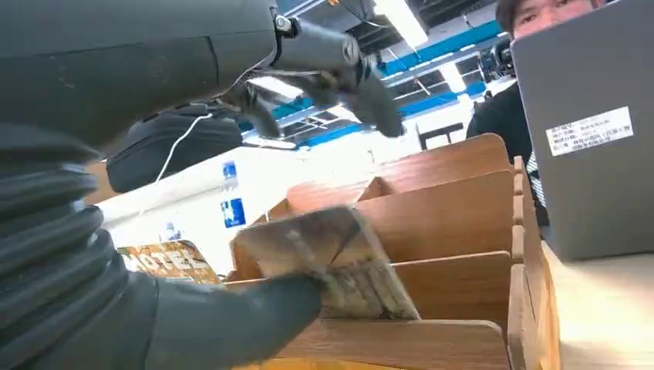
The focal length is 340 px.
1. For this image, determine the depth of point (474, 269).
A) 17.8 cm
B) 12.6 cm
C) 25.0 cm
B)
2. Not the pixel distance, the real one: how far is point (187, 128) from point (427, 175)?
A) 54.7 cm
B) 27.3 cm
A)
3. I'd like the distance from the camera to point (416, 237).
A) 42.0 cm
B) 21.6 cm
B)
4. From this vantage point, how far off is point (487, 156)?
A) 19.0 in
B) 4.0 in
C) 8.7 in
C)
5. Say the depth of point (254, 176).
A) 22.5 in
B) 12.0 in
A)
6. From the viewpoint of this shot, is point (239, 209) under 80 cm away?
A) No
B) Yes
B)
